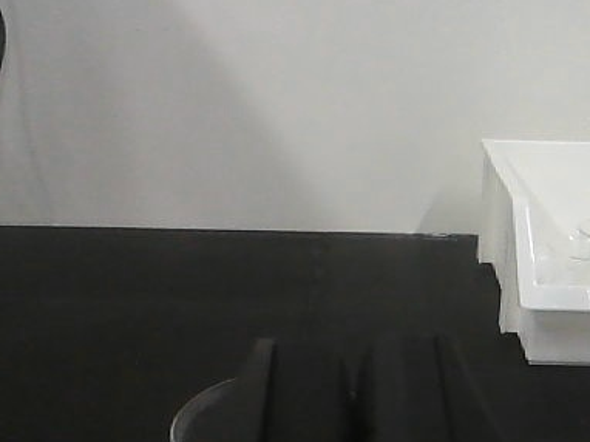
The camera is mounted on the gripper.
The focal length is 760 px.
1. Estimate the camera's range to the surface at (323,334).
58.1 centimeters.
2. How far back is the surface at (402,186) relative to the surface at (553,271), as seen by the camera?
11.1 centimeters.
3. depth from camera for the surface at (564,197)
68.9 centimeters.
